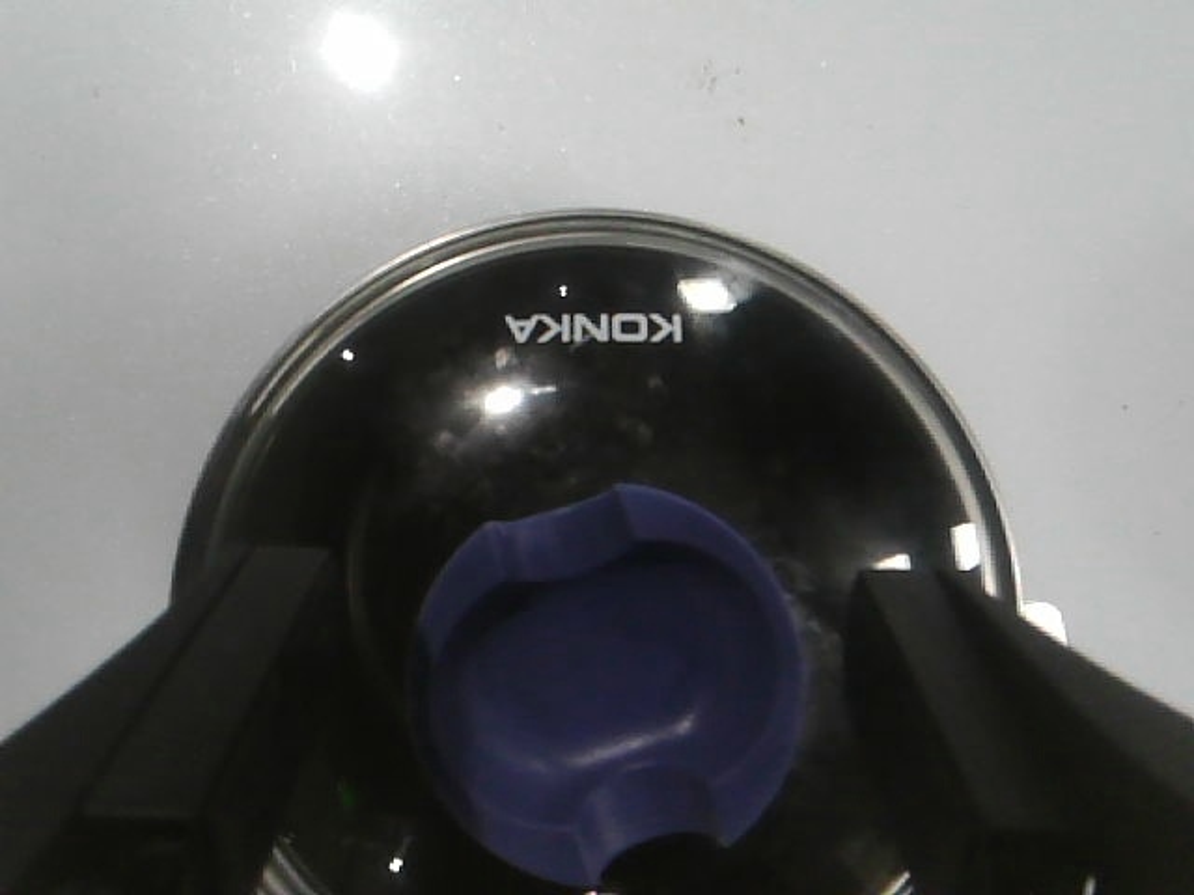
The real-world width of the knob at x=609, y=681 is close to 60 millimeters.
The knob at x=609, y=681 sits 146 millimeters from the camera.
